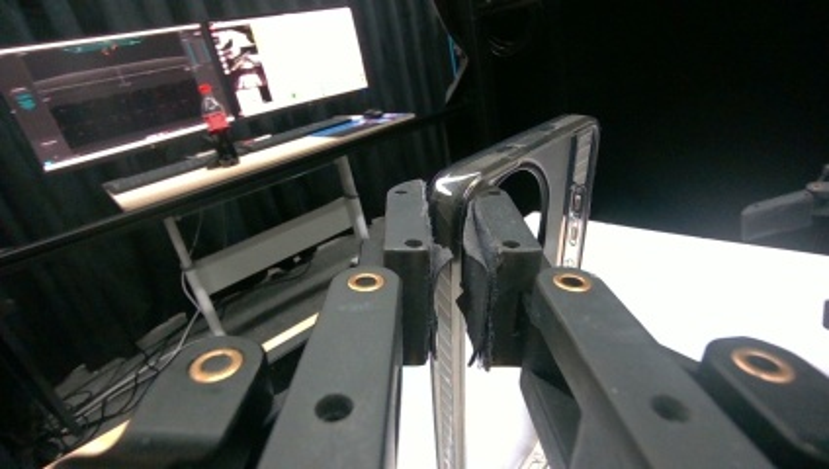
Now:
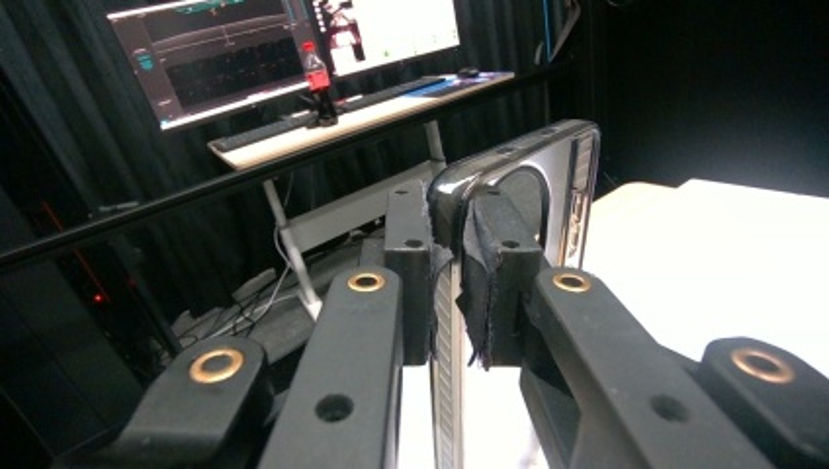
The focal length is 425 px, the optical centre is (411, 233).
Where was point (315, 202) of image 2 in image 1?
[228, 240]
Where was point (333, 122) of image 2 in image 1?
[234, 162]
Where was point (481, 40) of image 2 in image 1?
[394, 82]
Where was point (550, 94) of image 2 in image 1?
[448, 134]
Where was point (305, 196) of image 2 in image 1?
[218, 234]
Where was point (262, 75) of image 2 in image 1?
[163, 115]
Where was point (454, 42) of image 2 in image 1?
[362, 84]
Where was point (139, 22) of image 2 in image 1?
[18, 61]
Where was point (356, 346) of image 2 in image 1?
on the gripper
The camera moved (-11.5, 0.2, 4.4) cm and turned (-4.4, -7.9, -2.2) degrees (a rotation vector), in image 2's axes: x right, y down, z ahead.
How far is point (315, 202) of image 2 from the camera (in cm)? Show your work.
In image 1: (228, 240)
Lens distortion: small
Without the rotation = (228, 240) rotated by (4.4, 7.9, 2.2) degrees = (294, 202)
Disparity in x = 294 − 315 = -21 px
Pixels from centre = 294 − 411 = -117 px
Depth = (focal length × move right − pixels from centre × move ahead) / disparity = (425 × (-11.5) − (-117) × 4.4) / (-21) = (-4887.5 − (-514.8)) / (-21) = -4372.7 / (-21) = 208.2 cm
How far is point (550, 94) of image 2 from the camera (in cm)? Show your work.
In image 1: (448, 134)
Lens distortion: small
Without the rotation = (448, 134) rotated by (4.4, 7.9, 2.2) degrees = (514, 99)
Disparity in x = 514 − 550 = -36 px
Pixels from centre = 514 − 411 = 103 px
Depth = (focal length × move right − pixels from centre × move ahead) / disparity = (425 × (-11.5) − 103 × 4.4) / (-36) = (-4887.5 − 453.2) / (-36) = -5340.7 / (-36) = 148.4 cm
